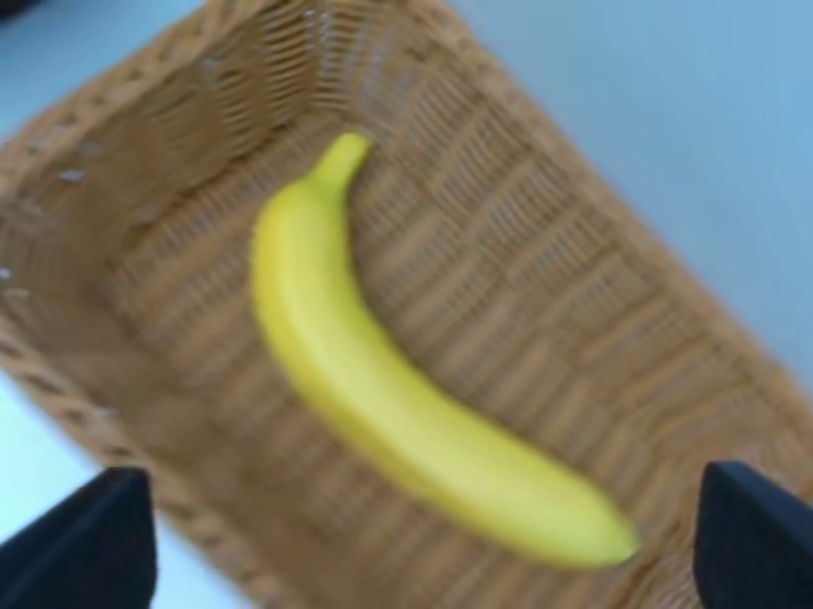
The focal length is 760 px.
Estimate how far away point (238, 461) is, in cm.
26.9
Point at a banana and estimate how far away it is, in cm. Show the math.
Position in the image: (438, 451)
Edge pixels: (282, 190), (532, 557)
Size in pixels = √((532 − 282)² + (557 − 190)²) = 444 px
Actual size ≈ 16.3 cm
Depth = focal length × actual size ÷ size in pixels = 760 × 16.3 ÷ 444 = 27.9 cm
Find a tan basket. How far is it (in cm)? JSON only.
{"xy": [510, 273], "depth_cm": 31.9}
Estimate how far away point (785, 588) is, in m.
0.096
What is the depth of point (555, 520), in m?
0.274
